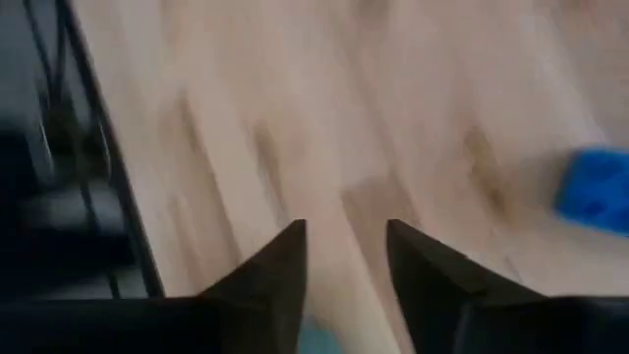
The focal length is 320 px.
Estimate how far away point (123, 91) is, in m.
0.29
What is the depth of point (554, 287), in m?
0.16
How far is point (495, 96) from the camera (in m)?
0.17
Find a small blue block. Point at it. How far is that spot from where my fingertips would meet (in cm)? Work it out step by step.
Where the fingertips would meet: at (352, 231), depth ≈ 10.9 cm
Small blue block: at (593, 197), depth ≈ 14.6 cm
Forward = object depth - fingertip depth = 14.6 - 10.9 = 3.7 cm
Right of the fingertips ≈ 11.5 cm
Down from the fingertips ≈ -0.9 cm
Distance = √(forward² + right² + down²) = √(3.7² + 11.5² + (-0.9)²) = 12.1 cm
